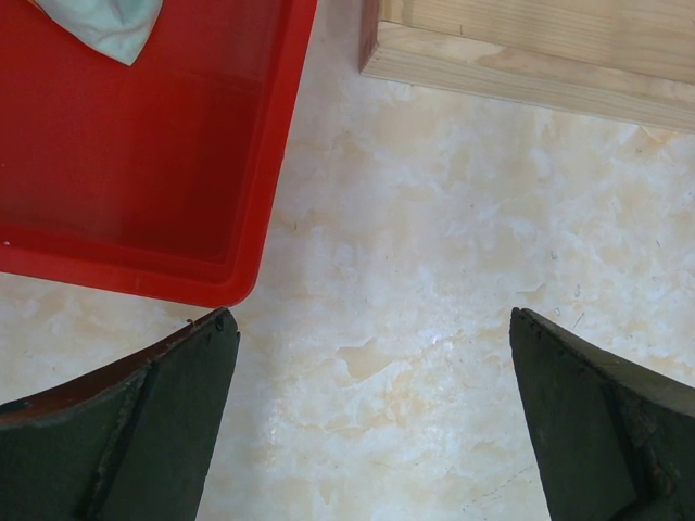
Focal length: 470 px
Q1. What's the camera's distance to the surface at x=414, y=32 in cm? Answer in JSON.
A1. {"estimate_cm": 29.3}

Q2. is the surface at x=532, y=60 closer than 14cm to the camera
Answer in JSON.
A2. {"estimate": false}

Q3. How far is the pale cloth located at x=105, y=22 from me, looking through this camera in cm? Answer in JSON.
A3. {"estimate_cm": 27.9}

